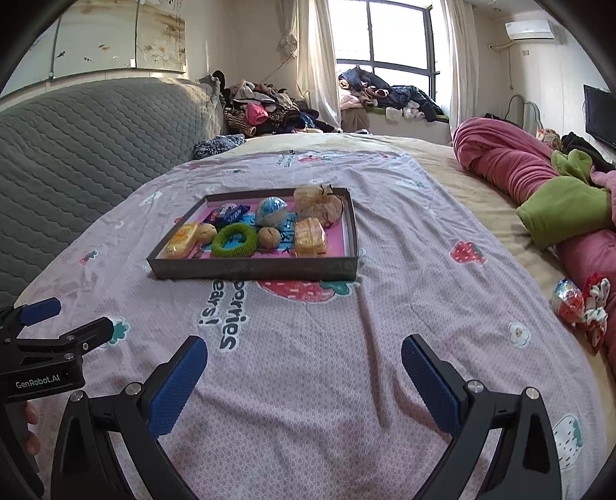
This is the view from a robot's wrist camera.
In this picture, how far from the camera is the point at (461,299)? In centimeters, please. 22.8
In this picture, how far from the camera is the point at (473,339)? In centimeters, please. 18.3
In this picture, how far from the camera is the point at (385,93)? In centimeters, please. 211.6
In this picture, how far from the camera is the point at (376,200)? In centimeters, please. 44.8
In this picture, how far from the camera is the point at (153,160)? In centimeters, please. 82.2
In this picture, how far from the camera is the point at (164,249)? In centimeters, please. 33.8
